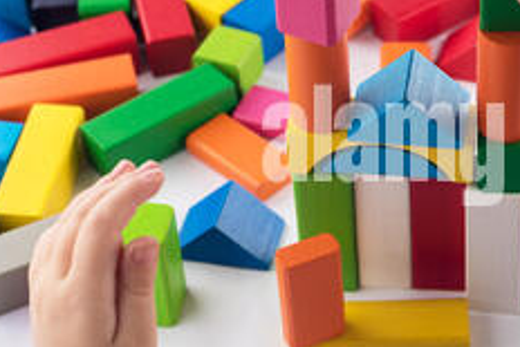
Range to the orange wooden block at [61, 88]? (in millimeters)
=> About 1036 millimeters
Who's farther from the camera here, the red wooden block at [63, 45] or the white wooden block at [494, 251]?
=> The red wooden block
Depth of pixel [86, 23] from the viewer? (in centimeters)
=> About 107.5 centimeters
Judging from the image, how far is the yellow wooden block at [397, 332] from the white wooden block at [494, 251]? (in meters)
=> About 0.060 meters
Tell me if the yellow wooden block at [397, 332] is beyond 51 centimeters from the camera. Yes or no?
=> Yes
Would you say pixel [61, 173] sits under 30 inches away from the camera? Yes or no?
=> No
